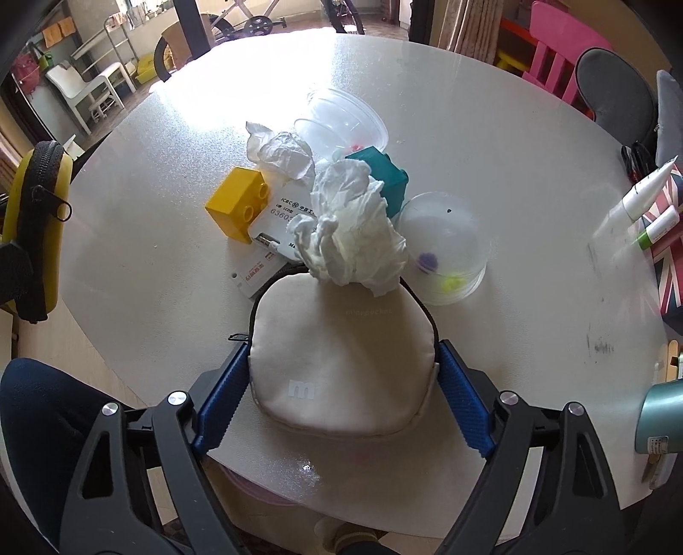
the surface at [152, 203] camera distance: 7 in
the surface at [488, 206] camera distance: 6 in
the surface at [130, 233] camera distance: 6 in
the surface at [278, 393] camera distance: 4 in
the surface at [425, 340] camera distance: 4 in
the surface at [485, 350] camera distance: 5 in
